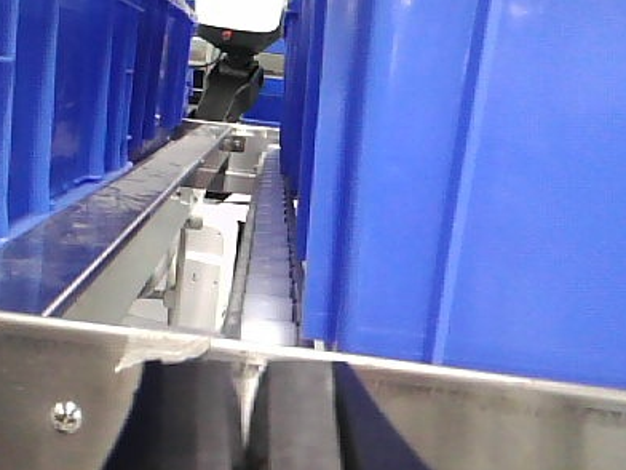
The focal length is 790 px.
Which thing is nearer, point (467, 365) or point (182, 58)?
point (467, 365)

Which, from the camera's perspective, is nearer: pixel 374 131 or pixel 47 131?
pixel 374 131

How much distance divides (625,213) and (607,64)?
1.68 inches

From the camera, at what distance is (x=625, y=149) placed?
0.766 ft

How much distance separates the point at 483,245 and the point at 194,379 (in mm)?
154

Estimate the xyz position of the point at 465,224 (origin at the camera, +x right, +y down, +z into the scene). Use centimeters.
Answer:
(4.4, -0.3, 23.7)

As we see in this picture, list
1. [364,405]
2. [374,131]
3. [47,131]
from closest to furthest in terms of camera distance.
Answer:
1. [364,405]
2. [374,131]
3. [47,131]

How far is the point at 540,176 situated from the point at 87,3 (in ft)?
1.038

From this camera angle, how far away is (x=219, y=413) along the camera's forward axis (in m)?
0.094

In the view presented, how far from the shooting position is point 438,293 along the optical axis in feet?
0.791

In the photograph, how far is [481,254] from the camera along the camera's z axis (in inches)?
9.40

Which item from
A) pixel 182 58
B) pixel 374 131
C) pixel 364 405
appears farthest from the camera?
pixel 182 58

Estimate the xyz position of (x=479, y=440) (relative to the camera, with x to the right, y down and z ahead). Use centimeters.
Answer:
(4.7, 5.8, 23.3)

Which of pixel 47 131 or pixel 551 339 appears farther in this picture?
pixel 47 131

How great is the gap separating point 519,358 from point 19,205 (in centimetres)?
23.5

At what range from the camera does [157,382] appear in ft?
0.325

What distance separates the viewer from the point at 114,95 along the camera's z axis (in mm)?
597

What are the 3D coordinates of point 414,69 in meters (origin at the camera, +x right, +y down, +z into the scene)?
(0.029, -0.047, 0.228)

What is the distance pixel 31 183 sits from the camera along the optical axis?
1.204 ft

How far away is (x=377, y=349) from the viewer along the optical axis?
0.805ft

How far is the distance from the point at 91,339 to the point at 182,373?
0.480ft

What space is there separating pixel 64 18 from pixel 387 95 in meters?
0.242

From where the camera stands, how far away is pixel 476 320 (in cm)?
24.2
